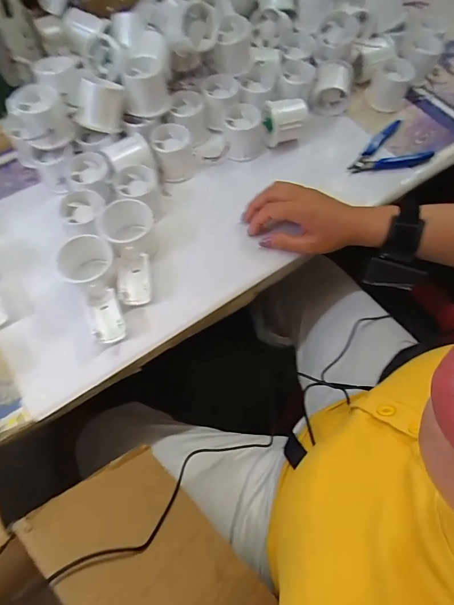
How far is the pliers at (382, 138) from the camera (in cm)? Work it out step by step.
Opposite edges: (402, 120), (352, 173)
Real size parallel to the image plane ~ 10.1 cm
Size in pixels = sqrt((402 - 352)**2 + (173 - 120)**2) = 73 px
Focal length ~ 390 px
Distance = focal length * real size / size in pixels = 390 * 10.1 / 73 = 54.0 cm
